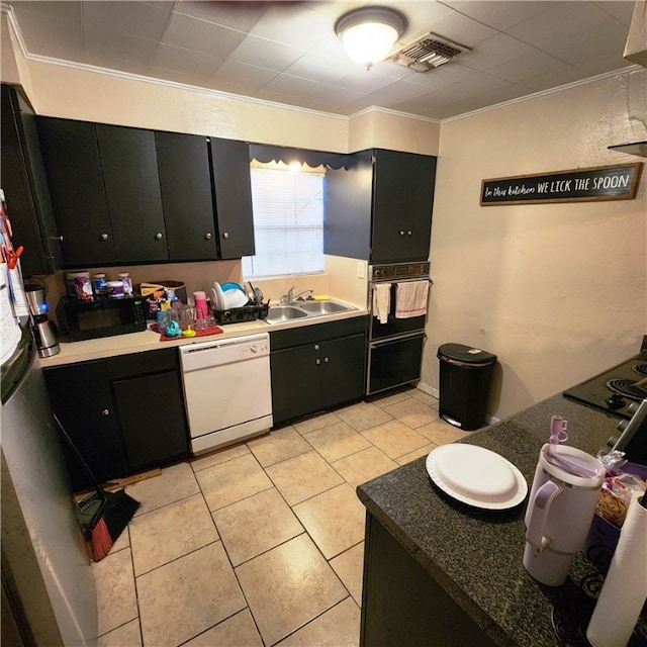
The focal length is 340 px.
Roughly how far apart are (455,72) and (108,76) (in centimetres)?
200

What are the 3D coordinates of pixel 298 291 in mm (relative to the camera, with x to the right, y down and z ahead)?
(-239, -308, 3289)

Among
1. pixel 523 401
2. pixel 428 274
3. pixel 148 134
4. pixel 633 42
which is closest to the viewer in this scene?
pixel 633 42

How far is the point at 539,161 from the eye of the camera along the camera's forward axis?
231 centimetres

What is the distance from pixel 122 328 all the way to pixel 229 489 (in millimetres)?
1255

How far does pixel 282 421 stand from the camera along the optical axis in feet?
9.22

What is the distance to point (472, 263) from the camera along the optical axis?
9.32 ft

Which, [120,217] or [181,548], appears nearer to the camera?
[181,548]

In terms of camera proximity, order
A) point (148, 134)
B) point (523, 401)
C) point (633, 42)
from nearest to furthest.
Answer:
point (633, 42) < point (148, 134) < point (523, 401)

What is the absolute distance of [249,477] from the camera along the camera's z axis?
89.7 inches

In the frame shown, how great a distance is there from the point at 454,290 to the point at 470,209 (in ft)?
2.26

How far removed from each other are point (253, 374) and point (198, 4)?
1998 mm

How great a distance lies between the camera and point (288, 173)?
10.1 feet

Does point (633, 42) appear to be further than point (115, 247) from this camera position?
No

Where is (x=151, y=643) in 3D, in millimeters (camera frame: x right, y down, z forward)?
(-698, 1295, 1379)

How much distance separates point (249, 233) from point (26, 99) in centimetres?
135

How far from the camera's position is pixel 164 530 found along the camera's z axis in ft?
6.17

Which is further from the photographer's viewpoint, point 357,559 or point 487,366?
point 487,366

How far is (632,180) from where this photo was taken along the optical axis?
1.91 meters

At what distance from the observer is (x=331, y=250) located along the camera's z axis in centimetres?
331

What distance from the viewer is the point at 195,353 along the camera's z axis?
221 cm

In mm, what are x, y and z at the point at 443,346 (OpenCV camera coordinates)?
(1028, 195, 2924)

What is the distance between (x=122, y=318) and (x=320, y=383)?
1556mm
